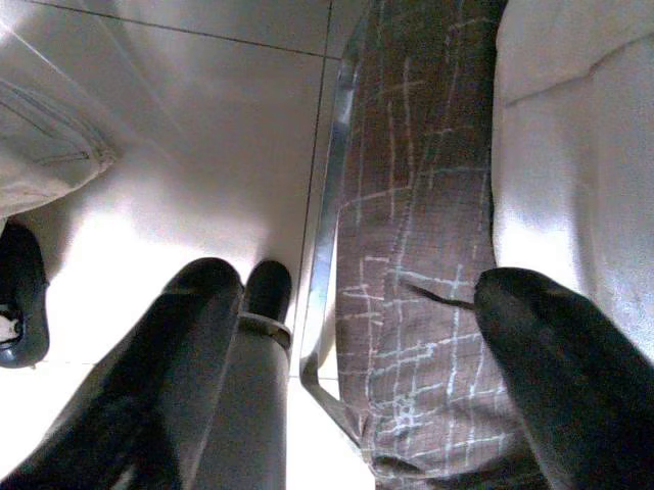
Relative to the camera, the spot at (x=479, y=193) sits at a depth of 170 mm.
Looking at the spot at (x=209, y=375) and the spot at (x=206, y=246), the camera sits closer to the spot at (x=209, y=375).
The z-distance from the camera to the spot at (x=384, y=156) is 191 mm.
The direct distance between the spot at (x=479, y=193) and the spot at (x=281, y=168) works out to 444 mm.
In camera coordinates, the spot at (x=588, y=431) has a depth of 63 mm.
